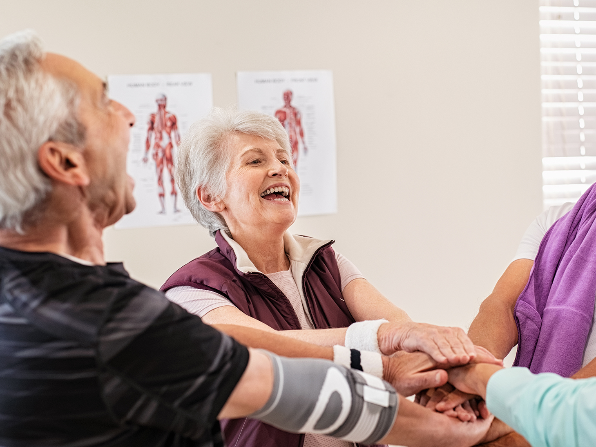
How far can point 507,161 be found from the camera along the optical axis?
3.24 metres

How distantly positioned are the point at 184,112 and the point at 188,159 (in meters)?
1.04

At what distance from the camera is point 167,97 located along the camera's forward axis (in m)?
2.99

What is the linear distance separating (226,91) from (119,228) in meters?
0.65

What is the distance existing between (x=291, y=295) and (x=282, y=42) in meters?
1.47

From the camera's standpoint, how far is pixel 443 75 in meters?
3.19

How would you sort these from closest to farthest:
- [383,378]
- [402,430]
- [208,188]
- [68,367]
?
[68,367] → [402,430] → [383,378] → [208,188]

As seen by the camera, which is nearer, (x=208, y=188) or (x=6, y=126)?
(x=6, y=126)

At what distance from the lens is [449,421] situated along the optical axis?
150cm

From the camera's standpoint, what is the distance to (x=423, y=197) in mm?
3190

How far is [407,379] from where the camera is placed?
5.34 ft

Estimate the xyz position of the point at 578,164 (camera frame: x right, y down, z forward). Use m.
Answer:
(1.25, -0.26, 3.37)

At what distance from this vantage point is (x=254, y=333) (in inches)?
60.5

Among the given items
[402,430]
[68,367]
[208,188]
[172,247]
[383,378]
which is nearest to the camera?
[68,367]

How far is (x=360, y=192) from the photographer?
124 inches

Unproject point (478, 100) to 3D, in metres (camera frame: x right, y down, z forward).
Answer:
(0.76, -0.52, 3.22)

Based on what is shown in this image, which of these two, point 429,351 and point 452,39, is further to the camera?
point 452,39

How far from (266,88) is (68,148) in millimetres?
2000

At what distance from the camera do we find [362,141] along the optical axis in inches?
124

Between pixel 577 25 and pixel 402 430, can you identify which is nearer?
pixel 402 430

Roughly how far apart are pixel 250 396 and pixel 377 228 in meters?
2.12

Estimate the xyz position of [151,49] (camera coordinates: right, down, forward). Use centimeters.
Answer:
(-55, -66, 298)

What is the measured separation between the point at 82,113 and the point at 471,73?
2.37m
